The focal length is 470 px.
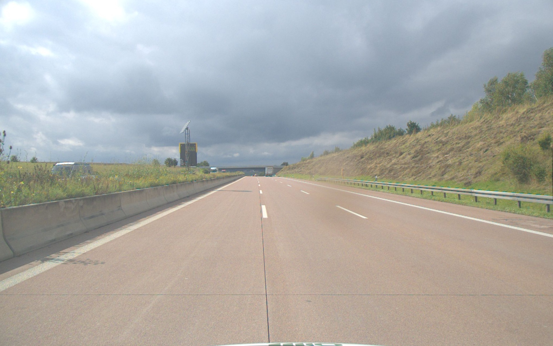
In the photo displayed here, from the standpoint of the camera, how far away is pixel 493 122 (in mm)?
46027

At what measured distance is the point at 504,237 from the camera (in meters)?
11.3

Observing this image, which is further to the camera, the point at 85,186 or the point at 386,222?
the point at 386,222

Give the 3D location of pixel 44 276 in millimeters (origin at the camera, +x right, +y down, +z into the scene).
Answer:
(-3381, 1448, 6658)

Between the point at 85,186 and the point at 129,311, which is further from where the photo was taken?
the point at 85,186

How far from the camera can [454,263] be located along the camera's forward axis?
8013 mm

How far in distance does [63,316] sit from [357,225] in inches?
384

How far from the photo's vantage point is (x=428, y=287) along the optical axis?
625 centimetres

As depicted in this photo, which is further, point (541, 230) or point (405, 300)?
point (541, 230)

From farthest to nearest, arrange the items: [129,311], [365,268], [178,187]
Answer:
[178,187], [365,268], [129,311]

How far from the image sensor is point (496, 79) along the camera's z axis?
2432 inches

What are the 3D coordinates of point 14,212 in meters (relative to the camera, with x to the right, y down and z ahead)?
(-4.92, 0.75, 8.57)

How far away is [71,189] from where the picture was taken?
12.0 metres

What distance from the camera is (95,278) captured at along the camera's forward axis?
21.6ft

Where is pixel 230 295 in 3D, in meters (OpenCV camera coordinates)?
(-0.64, 1.51, 5.88)

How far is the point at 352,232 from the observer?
1185 cm

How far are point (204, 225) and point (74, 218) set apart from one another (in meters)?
3.38

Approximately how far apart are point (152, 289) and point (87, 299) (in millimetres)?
821

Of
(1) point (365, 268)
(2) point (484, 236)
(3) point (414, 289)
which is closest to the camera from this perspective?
(3) point (414, 289)

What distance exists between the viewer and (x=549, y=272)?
287 inches

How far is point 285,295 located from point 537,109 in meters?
40.7

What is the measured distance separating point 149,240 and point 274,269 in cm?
399

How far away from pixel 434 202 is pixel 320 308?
2022 centimetres
